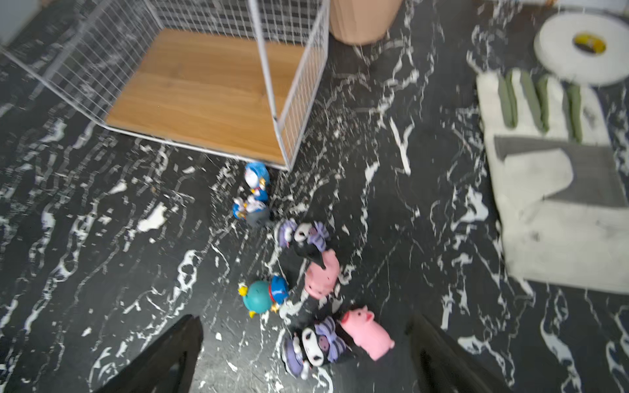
Measured left/right from the fingertips, the pink pig located at (370, 336) sits 58 millimeters right.
Aligning the fingers with the pink pig located at (370, 336), as seen in the wrist camera, takes a vertical move of 107 millimeters down.
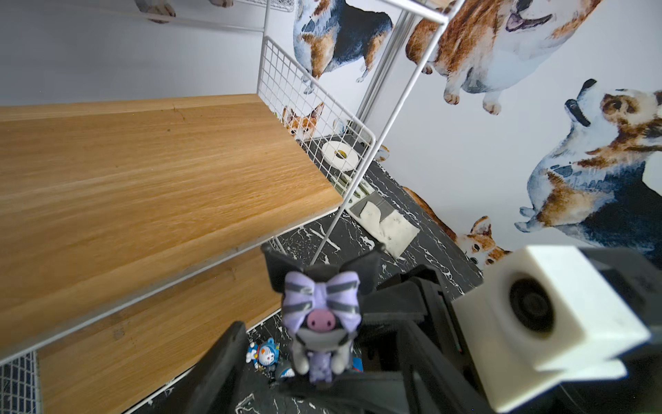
Measured left/right from the fingertips, the purple striped bow sits 6 millimeters left.
Aligning the fingers with the purple striped bow, as seen in the wrist camera, takes a vertical move of 21 millimeters up.
